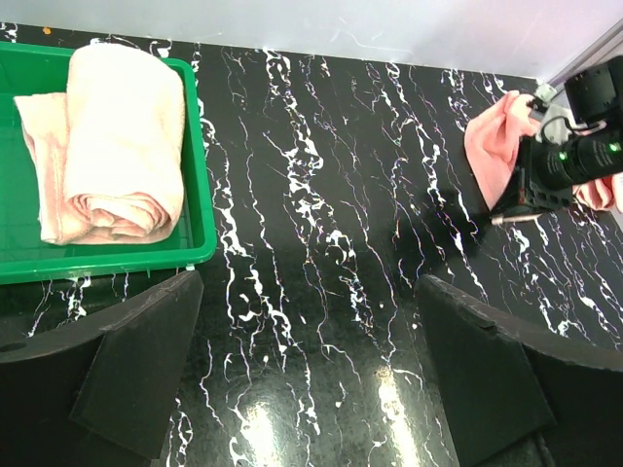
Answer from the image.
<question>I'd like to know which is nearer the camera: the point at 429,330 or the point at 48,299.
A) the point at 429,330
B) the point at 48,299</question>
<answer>A) the point at 429,330</answer>
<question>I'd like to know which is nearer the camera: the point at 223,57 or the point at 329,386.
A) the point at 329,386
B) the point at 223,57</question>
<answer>A) the point at 329,386</answer>
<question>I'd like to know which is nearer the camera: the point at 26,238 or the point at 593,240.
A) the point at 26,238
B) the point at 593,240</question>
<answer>A) the point at 26,238</answer>
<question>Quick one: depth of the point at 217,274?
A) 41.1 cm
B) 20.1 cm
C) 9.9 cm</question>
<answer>A) 41.1 cm</answer>
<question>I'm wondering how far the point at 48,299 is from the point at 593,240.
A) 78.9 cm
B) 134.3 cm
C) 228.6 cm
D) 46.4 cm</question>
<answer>A) 78.9 cm</answer>
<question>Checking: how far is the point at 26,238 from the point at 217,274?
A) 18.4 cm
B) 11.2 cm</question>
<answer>A) 18.4 cm</answer>
